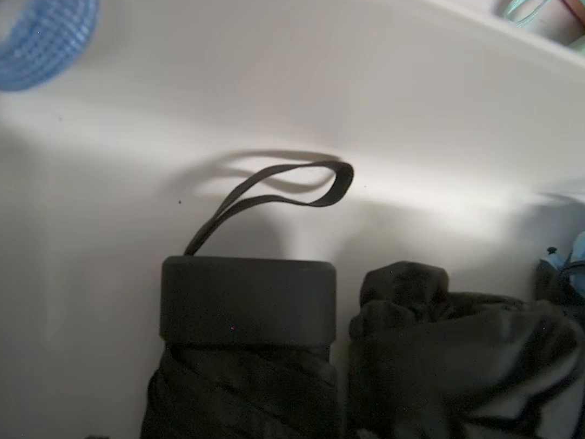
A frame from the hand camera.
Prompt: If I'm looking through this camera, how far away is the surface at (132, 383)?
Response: roughly 10.9 centimeters

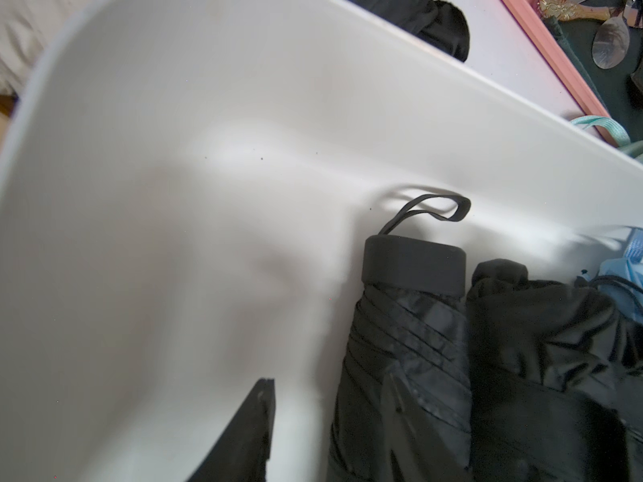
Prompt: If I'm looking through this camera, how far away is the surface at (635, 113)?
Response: roughly 25.1 centimeters

